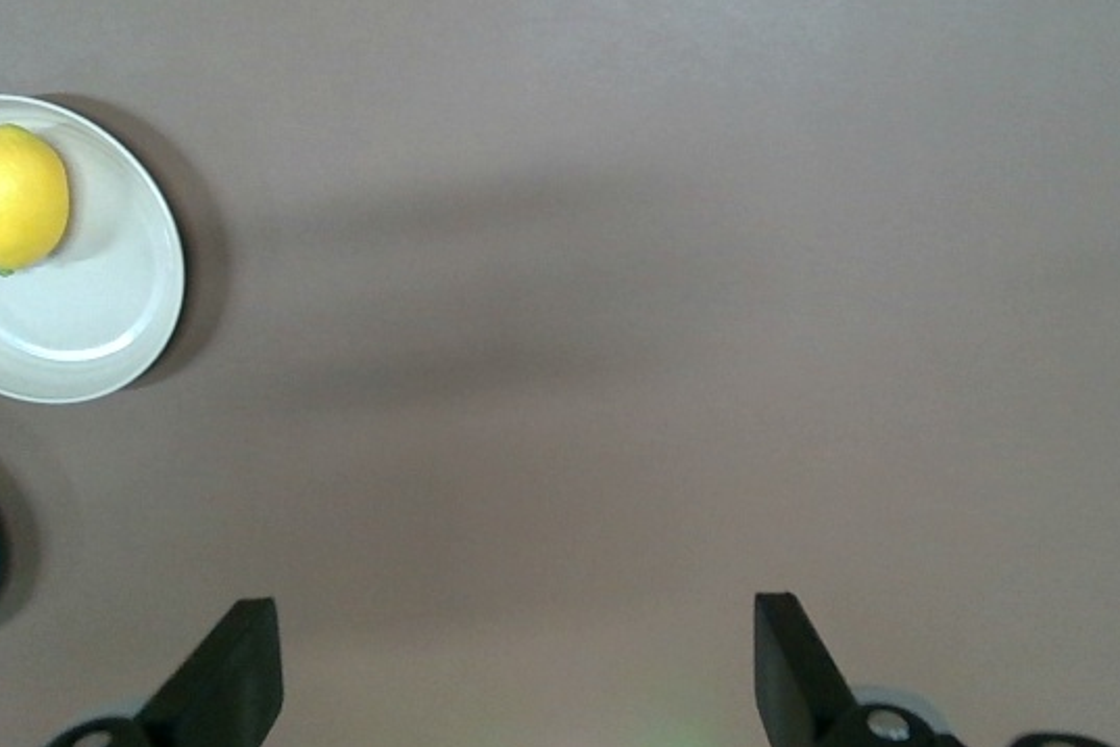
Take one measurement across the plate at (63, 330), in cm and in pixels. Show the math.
Actual span ~ 19.6 cm
Opposite edges: (42, 101), (42, 401)
Apparent span = 401 - 101 = 300 px
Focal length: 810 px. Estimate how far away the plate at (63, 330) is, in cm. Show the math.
Depth = focal length * actual span / apparent span = 810 * 19.6 / 300 = 52.9 cm
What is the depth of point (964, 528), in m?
0.56
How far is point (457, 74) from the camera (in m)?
0.49
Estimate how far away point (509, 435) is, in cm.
55.4
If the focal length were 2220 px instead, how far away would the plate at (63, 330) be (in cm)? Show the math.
Depth = focal length * actual span / apparent span = 2220 * 19.6 / 300 = 145.0 cm
